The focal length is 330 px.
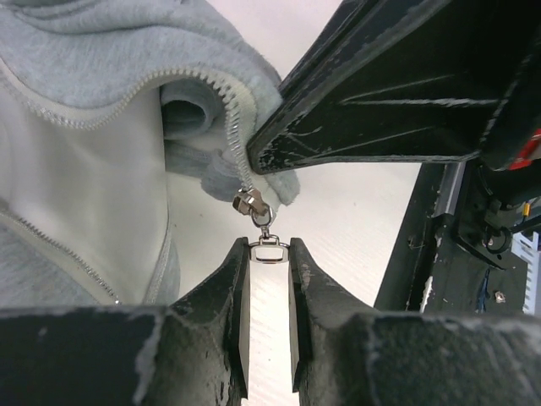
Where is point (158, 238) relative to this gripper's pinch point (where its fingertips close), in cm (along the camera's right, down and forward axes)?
(-8.0, 0.6, 8.2)

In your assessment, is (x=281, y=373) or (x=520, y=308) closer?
(x=281, y=373)

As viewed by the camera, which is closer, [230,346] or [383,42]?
[230,346]

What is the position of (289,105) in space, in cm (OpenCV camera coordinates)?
(0.4, -3.1, 10.6)

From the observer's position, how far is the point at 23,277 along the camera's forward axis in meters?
0.173

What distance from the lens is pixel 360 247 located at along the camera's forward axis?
29.5 cm

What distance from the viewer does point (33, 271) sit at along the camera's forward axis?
0.177 m

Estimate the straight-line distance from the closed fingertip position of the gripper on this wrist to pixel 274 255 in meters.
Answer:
0.011

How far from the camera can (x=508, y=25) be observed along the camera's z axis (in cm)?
8.8

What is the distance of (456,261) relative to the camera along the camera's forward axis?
1.067 feet

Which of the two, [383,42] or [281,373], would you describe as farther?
[281,373]

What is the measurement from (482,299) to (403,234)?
0.098 metres

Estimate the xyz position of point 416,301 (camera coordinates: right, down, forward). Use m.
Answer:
(0.127, 0.089, 0.295)

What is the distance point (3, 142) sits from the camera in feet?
0.686

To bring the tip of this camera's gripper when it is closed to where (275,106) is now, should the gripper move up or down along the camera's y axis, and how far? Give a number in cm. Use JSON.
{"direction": "up", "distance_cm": 5.1}

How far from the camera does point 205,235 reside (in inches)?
9.81

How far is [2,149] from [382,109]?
23.4cm

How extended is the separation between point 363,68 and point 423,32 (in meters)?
0.019

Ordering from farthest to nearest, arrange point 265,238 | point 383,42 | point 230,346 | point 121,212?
point 121,212 → point 265,238 → point 383,42 → point 230,346

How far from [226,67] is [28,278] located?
0.159m

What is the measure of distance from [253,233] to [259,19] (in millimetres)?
242

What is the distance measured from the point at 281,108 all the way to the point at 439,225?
289 mm

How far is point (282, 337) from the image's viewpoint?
0.242 m

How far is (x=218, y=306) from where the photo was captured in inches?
3.02

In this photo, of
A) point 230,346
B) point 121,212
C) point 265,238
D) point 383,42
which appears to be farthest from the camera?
point 121,212

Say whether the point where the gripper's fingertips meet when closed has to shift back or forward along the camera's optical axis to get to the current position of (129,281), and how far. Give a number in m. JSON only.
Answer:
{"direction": "forward", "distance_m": 0.067}

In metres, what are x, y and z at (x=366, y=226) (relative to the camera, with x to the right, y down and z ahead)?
(0.084, 0.022, 0.305)
